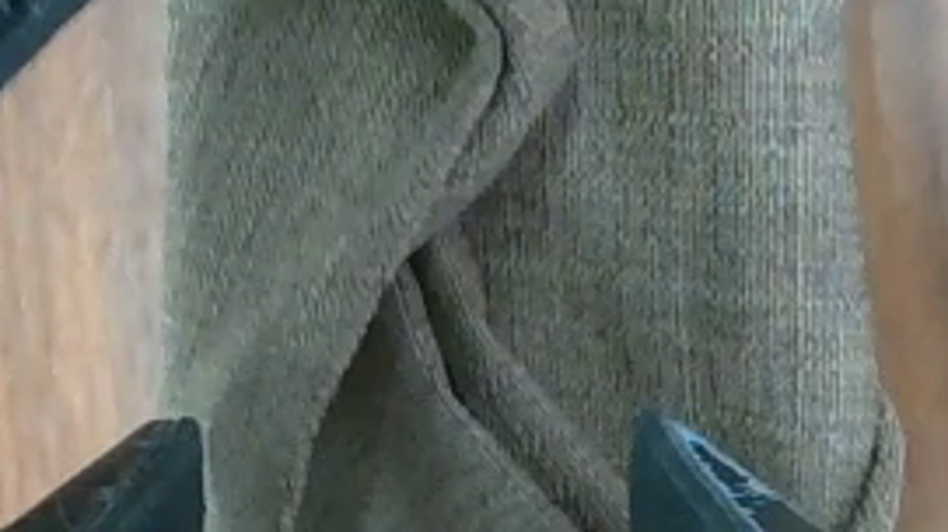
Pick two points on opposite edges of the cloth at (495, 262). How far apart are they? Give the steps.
Real size: about 8.5 cm
Endpoints: (168, 249), (860, 277)
Apparent size = sqrt((860 - 168)^2 + (277 - 249)^2) = 693 px
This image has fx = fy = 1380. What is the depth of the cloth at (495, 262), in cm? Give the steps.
Depth = focal length * real size / apparent size = 1380 * 8.5 / 693 = 16.9 cm
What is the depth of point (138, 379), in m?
0.210
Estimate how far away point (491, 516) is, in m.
0.172
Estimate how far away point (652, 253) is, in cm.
16.8
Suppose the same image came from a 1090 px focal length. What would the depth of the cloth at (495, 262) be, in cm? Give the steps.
Depth = focal length * real size / apparent size = 1090 * 8.5 / 693 = 13.4 cm
